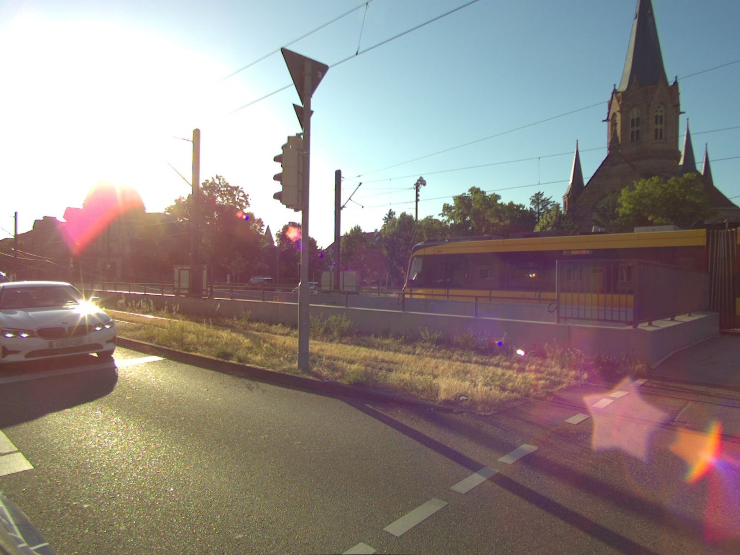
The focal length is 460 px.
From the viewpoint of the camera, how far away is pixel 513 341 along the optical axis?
9.07 metres

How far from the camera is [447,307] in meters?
19.4

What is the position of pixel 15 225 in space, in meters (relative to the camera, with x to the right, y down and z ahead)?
(-33.42, -4.75, 43.33)

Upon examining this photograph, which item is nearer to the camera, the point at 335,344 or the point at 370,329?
the point at 335,344

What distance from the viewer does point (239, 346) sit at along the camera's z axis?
8859 millimetres

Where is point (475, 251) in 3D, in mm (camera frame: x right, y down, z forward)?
(4580, -1086, 20123)

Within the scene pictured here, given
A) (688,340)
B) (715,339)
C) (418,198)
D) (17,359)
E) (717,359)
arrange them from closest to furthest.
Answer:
(17,359), (717,359), (688,340), (715,339), (418,198)

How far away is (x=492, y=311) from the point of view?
18054 mm

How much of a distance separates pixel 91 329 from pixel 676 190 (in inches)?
2410

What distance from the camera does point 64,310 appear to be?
8512 millimetres

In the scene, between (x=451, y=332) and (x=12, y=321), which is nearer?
(x=12, y=321)

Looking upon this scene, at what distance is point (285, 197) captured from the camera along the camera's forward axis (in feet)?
21.3

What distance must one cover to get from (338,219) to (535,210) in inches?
2228

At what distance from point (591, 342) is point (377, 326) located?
16.5 ft

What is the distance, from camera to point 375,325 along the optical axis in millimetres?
11541

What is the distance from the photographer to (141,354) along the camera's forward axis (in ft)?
29.9

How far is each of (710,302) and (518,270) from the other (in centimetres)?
665

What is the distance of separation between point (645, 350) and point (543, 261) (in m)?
11.0

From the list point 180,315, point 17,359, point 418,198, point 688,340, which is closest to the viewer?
point 17,359

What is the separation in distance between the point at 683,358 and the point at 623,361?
1.24 m

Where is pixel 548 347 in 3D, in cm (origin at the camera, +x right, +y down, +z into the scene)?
(331, 126, 857)

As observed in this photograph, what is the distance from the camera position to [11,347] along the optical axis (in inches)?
288

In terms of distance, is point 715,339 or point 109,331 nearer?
point 109,331
